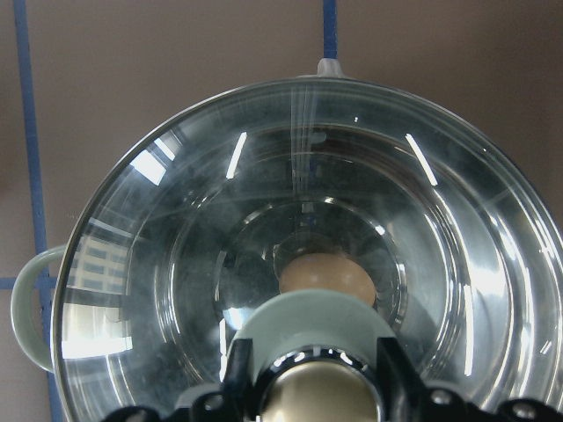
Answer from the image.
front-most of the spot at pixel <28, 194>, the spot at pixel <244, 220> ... the spot at pixel <244, 220>
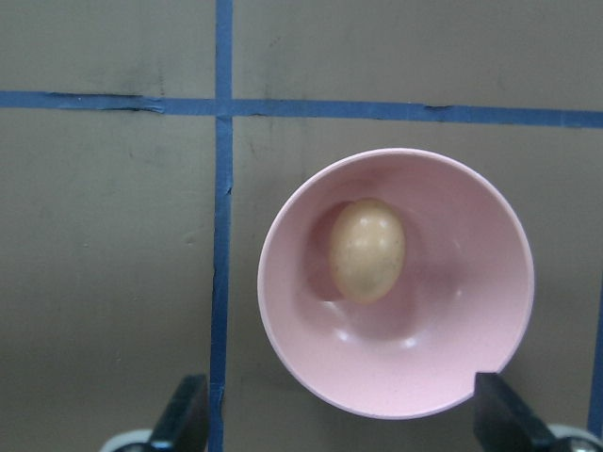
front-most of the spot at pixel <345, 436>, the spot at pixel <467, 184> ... the spot at pixel <467, 184>
